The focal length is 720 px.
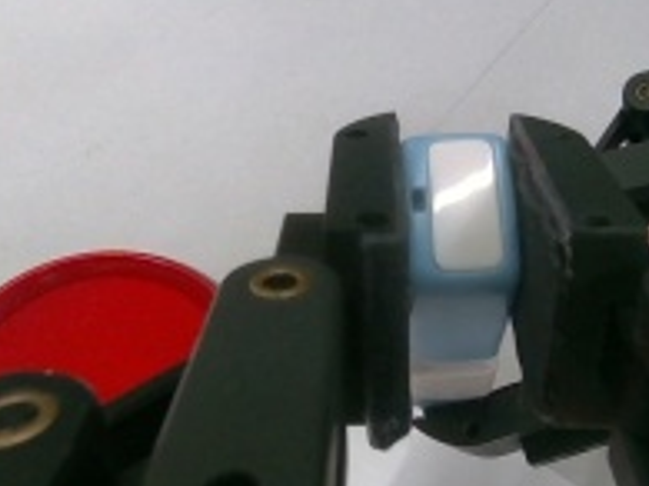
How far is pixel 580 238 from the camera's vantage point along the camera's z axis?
0.256 ft

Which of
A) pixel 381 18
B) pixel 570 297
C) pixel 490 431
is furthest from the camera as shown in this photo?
pixel 381 18

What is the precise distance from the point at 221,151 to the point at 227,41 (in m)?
0.067

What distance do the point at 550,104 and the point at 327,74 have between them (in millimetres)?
96

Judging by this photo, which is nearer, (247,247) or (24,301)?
(24,301)

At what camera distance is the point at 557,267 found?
3.22 inches

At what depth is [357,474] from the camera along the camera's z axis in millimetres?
189

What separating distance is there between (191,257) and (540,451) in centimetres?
13.2

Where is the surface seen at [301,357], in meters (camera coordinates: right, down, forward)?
(-0.002, 0.011, 0.067)

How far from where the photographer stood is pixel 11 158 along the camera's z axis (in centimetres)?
24.9

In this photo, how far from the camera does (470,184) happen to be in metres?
0.100

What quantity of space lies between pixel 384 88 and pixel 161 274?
136mm

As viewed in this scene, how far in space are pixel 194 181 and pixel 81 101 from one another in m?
0.057

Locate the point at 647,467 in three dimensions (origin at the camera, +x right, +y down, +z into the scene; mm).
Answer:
(35, 25, 75)

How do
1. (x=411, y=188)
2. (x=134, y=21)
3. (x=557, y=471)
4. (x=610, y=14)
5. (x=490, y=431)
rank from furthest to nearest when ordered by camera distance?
(x=610, y=14), (x=134, y=21), (x=557, y=471), (x=490, y=431), (x=411, y=188)

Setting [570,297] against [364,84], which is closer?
[570,297]

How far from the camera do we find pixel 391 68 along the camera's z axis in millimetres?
305

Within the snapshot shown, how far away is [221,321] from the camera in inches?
2.87

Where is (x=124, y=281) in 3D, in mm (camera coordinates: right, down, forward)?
(-54, 11, 204)

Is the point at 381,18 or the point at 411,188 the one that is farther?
the point at 381,18

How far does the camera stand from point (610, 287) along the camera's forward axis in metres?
0.080

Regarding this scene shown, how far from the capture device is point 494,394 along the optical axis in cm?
12.8

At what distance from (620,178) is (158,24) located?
0.739 feet
